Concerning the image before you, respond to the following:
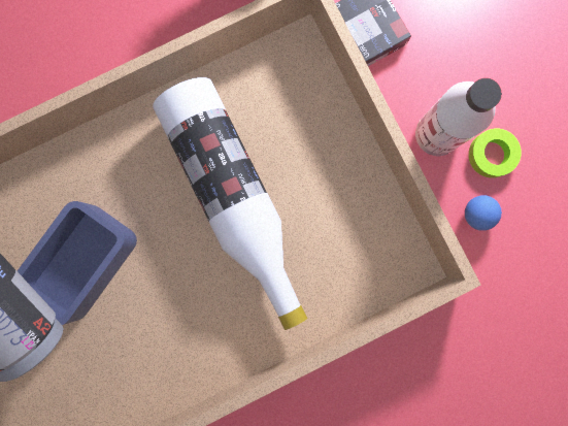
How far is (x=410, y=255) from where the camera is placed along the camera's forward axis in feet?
2.148

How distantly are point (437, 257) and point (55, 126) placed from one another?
48.9cm

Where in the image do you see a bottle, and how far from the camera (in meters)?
(458, 116), 0.534 meters

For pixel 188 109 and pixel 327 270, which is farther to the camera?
pixel 327 270

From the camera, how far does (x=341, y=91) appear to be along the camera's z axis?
673 millimetres

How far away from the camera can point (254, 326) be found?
0.652m

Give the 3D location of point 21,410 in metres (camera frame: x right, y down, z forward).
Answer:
(-0.318, 0.239, 0.649)

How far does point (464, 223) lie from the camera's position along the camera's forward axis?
2.164ft

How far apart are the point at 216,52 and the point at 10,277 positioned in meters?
0.347

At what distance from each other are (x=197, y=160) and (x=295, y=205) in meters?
0.138

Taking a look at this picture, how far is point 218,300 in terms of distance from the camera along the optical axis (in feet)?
2.148

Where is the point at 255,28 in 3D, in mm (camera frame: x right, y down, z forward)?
(-35, -223, 646)

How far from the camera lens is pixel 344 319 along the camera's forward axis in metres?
0.650

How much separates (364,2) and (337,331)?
40.5 centimetres

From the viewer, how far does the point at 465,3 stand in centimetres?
68.2

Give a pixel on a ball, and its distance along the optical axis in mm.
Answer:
[482,213], 619 mm

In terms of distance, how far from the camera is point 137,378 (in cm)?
64.9

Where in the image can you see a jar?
(4,315)

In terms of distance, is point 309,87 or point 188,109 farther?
point 309,87
